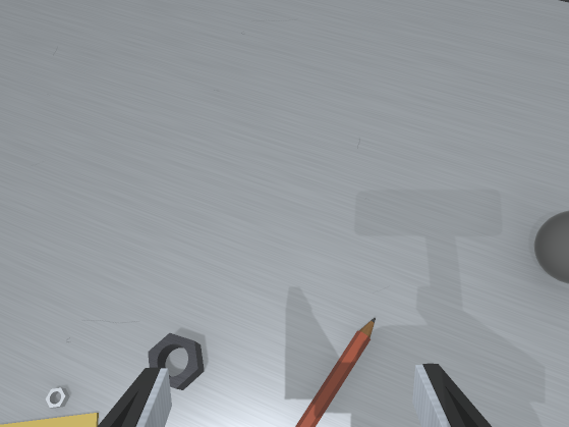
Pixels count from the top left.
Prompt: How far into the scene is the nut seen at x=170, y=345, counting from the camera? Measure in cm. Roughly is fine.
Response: about 26 centimeters

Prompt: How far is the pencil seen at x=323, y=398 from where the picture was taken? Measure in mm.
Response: about 242 millimeters

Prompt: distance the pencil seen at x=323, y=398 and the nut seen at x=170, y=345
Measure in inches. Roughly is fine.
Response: about 3 inches

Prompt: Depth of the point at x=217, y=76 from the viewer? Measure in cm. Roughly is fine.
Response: about 35 centimeters

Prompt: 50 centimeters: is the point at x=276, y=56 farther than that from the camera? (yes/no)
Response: no

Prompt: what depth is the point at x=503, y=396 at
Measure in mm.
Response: about 242 millimeters

